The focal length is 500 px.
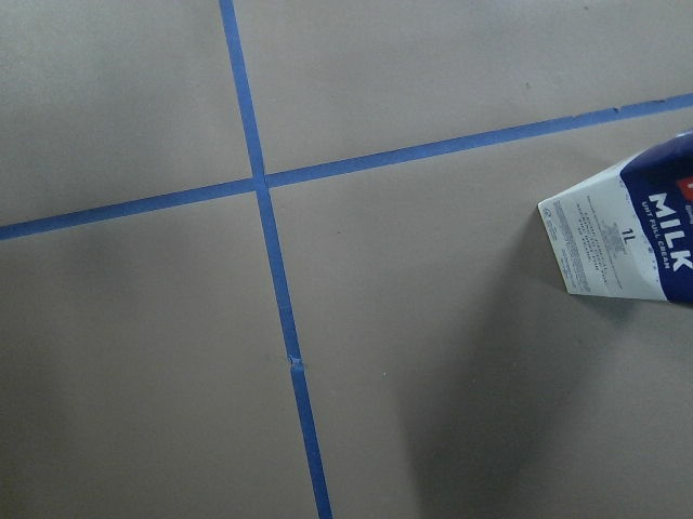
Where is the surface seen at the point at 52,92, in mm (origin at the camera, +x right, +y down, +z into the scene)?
(-215, -124, 366)

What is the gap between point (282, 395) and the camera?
362 millimetres

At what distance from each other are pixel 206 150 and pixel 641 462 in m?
0.386

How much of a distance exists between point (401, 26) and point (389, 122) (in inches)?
2.78

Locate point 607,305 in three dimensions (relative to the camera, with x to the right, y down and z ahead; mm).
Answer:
(188, 31, 362)

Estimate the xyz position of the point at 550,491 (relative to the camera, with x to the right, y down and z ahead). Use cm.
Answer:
(14.6, 16.5, 36.1)

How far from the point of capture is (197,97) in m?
0.365

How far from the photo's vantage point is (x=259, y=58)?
366 mm

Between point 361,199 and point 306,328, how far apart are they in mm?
101

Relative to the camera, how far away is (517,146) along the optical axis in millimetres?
364

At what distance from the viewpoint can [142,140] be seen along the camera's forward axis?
1.198 ft

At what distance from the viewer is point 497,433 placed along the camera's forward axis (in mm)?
362

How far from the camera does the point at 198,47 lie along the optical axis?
0.366 meters

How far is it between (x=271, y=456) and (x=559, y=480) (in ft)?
0.681

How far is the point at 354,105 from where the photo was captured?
1.198 ft

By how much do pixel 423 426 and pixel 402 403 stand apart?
0.074ft

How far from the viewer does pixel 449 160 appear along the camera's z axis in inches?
14.35

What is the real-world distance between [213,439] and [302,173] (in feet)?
0.664
